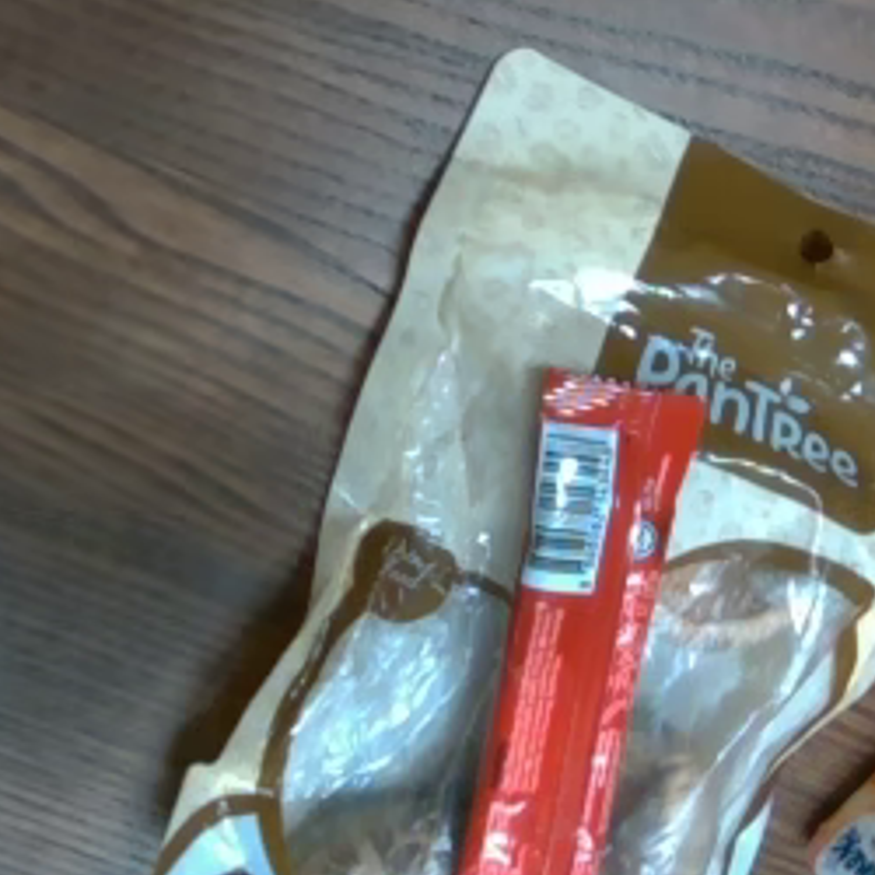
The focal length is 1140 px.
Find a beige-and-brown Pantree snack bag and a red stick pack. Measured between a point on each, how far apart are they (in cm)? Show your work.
Beige-and-brown Pantree snack bag: pixel (624, 257), depth ≈ 23.0 cm
Red stick pack: pixel (614, 428), depth ≈ 22.1 cm
Gap across the image ≈ 3.5 cm
Depth gap = 23.0 − 22.1 = 0.9 cm
Total distance = √(gap across the image² + depth gap²) = √(3.5² + 0.9²) = 3.6 cm
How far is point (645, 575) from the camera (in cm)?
22.8
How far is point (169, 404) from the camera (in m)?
0.241
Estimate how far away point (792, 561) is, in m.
0.237
